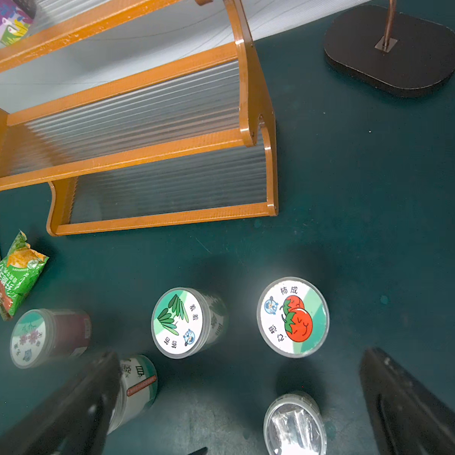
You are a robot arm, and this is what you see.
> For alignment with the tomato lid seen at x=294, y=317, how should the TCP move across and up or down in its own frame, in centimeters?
6.6cm right; 14.0cm down
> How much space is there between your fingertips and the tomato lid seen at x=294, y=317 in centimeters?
22.2cm
